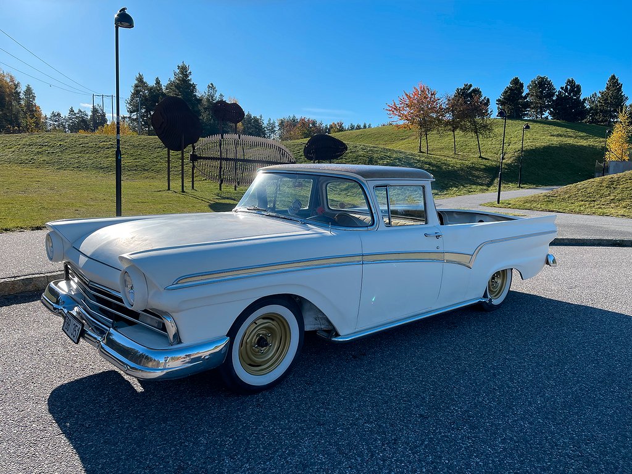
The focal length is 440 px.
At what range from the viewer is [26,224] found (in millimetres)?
8836

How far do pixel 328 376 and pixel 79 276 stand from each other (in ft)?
6.66

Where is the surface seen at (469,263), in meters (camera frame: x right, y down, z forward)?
(1.52, 0.26, 4.38)

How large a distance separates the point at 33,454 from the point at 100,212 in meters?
10.3

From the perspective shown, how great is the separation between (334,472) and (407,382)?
45.9 inches

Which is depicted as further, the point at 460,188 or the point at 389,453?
the point at 460,188

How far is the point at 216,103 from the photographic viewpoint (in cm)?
1744

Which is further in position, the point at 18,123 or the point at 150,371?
the point at 18,123

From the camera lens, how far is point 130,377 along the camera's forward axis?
324 cm

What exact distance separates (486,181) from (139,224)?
32.7 meters

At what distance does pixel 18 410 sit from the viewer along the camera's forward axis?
2.72m

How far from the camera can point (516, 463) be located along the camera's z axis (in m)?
2.40

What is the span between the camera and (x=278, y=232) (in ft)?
10.8

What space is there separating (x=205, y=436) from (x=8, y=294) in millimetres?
3756

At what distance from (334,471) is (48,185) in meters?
19.1

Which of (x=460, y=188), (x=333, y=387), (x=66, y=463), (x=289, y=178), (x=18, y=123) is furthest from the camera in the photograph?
(x=18, y=123)

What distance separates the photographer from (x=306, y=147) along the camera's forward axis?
57.9 feet

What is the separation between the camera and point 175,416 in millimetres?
2711

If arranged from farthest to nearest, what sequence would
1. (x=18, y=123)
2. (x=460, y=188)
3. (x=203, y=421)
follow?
(x=18, y=123)
(x=460, y=188)
(x=203, y=421)

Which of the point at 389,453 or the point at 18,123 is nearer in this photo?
the point at 389,453

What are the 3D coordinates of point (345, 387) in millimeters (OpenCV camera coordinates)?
(214, 1081, 3168)

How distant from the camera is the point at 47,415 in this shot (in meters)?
2.68

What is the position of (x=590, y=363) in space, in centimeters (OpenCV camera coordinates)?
(232, 107, 374)
